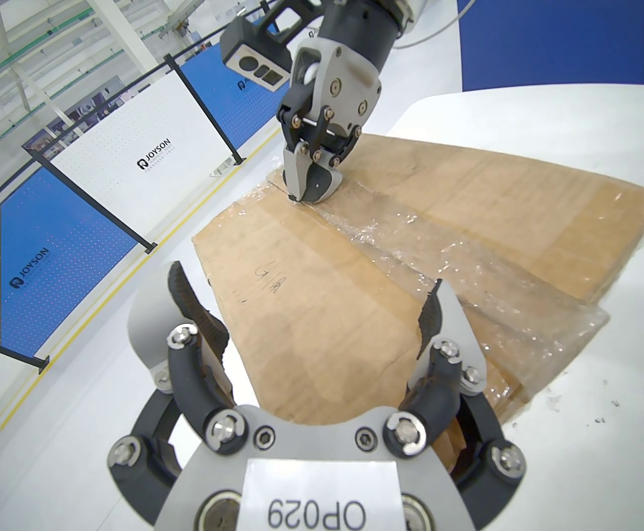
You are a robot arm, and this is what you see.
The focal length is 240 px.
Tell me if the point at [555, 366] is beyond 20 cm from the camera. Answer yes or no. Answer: No
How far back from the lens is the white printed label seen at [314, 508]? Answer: 4.9 cm
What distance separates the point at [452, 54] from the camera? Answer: 238.2 cm
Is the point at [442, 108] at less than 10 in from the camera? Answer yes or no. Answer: No
